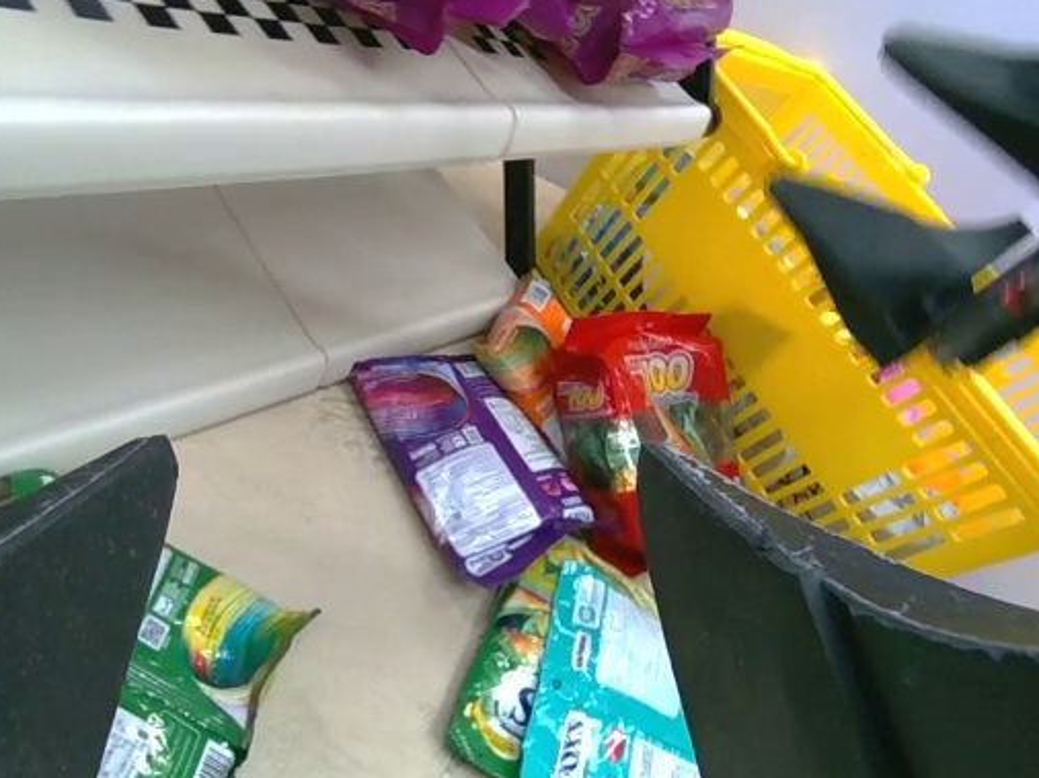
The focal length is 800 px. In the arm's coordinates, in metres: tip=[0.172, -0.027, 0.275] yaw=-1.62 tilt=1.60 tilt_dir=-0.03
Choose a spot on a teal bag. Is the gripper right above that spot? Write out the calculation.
Teal bag: pixel (608, 746)
Going straight down, the gripper lands at: (87, 774)
Error right in the image ≈ 0.258 m
Error up in the image ≈ 0.047 m
Image right, in the arm's axes = (cos(yaw), sin(yaw)) = (cos(-1.62), sin(-1.62)) = (-0.049, -0.999)
Image up, in the arm's axes = (-sin(yaw), cos(yaw)) = (0.999, -0.049)
Move = error right * image right + error up * image up = 0.258 * (-0.049, -0.999) + 0.047 * (0.999, -0.049) = (0.034, -0.260) m
Goal = tip + move = (0.172, -0.027) + (0.034, -0.260) = (0.206, -0.287) m
Distance to move = sqrt(0.034^2 + (-0.260)^2) = 0.262 m
Lined up (within 0.02 m)? 0.262 >= 0.02, so no
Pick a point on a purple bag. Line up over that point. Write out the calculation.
Purple bag: pixel (495, 495)
Going straight down, the gripper lands at: (87, 774)
Error right in the image ≈ 0.190 m
Error up in the image ≈ 0.179 m
Image right, in the arm's axes = (cos(yaw), sin(yaw)) = (cos(-1.62), sin(-1.62)) = (-0.049, -0.999)
Image up, in the arm's axes = (-sin(yaw), cos(yaw)) = (0.999, -0.049)
Move = error right * image right + error up * image up = 0.190 * (-0.049, -0.999) + 0.179 * (0.999, -0.049) = (0.170, -0.199) m
Goal = tip + move = (0.172, -0.027) + (0.170, -0.199) = (0.342, -0.226) m
Distance to move = sqrt(0.170^2 + (-0.199)^2) = 0.262 m
Lined up before the move (within 0.02 m)? 0.262 >= 0.02, so no
